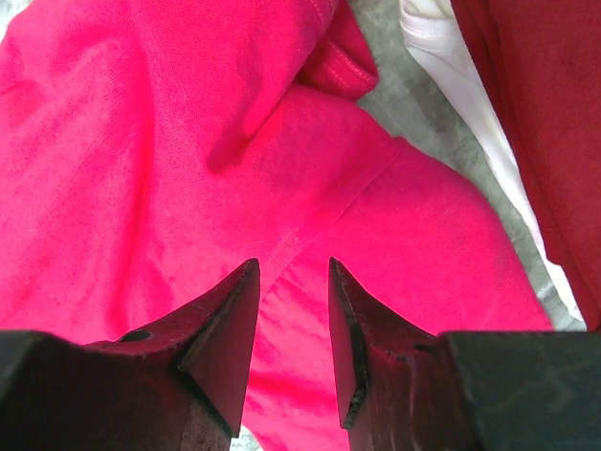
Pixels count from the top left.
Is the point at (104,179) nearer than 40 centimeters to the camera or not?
yes
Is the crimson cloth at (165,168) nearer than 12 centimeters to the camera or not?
no
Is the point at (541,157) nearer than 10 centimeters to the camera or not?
no
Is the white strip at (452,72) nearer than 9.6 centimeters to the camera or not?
no
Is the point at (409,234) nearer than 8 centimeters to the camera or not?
no
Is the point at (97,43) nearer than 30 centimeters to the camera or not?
yes
